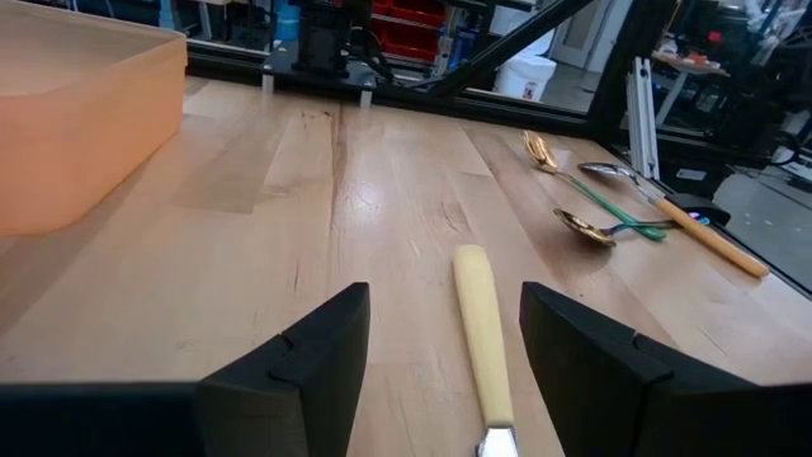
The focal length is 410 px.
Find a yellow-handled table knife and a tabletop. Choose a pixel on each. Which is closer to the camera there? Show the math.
Yellow-handled table knife: pixel (480, 337), depth: about 18.0 cm
Tabletop: pixel (317, 191), depth: about 27.7 cm
Depths: 18.0 < 27.7
Answer: yellow-handled table knife
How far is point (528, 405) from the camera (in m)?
0.164
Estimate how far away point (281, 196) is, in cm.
26.3
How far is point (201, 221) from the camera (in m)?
0.224
